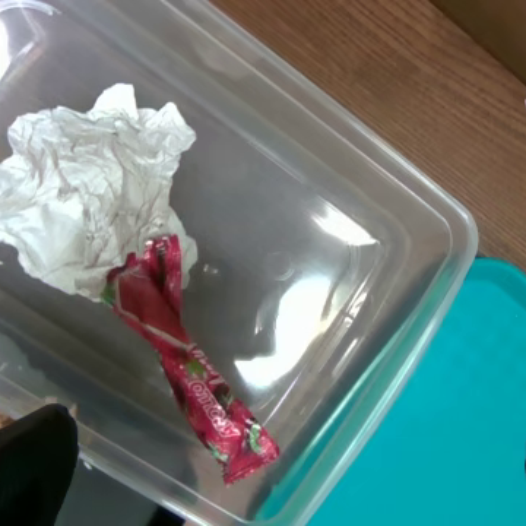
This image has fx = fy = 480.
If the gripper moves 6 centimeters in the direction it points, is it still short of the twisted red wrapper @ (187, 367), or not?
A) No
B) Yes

B

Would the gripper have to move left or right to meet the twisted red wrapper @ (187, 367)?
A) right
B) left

B

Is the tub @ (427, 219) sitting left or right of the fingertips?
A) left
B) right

B

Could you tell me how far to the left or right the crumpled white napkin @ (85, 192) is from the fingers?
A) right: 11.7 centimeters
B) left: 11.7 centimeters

B

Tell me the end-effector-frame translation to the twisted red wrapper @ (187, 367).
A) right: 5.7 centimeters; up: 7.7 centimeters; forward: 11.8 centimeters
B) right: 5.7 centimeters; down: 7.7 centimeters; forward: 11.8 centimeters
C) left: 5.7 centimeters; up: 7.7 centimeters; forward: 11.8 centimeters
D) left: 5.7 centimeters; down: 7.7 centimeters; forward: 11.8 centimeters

D

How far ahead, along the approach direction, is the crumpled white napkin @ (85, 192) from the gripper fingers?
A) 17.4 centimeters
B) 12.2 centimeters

A

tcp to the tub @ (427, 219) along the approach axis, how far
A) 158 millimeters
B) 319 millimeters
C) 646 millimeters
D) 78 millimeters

A

